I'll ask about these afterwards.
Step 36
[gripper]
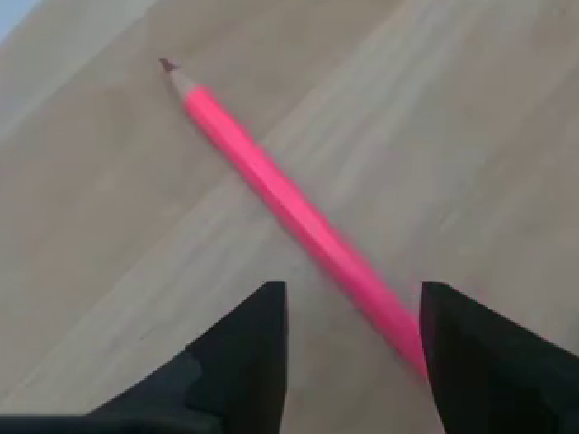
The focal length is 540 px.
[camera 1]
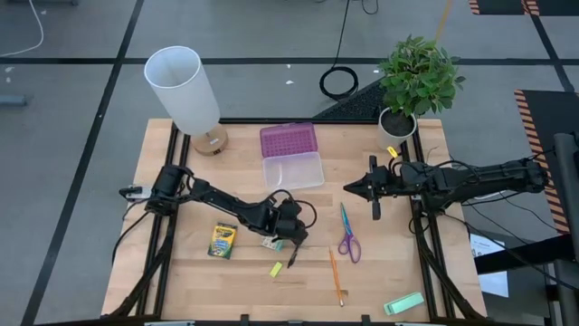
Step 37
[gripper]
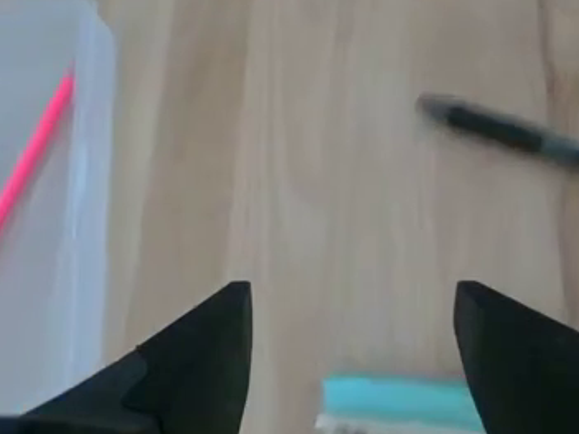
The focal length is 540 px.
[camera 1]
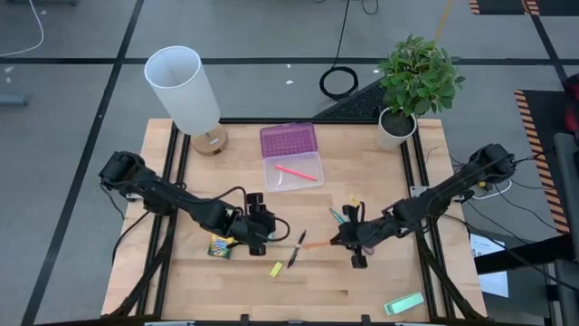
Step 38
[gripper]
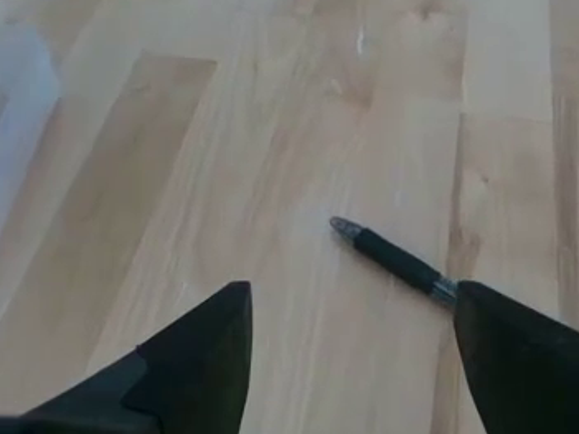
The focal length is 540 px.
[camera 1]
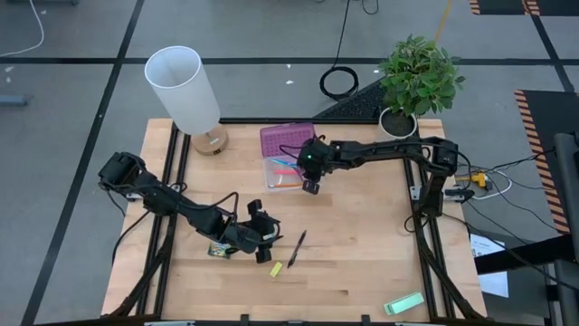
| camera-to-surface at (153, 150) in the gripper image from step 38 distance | 11.0 in |
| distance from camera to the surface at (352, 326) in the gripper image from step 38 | 8.6 in |
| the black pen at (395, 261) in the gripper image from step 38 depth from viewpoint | 8.9 in |
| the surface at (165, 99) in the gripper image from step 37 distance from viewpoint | 11.1 in |
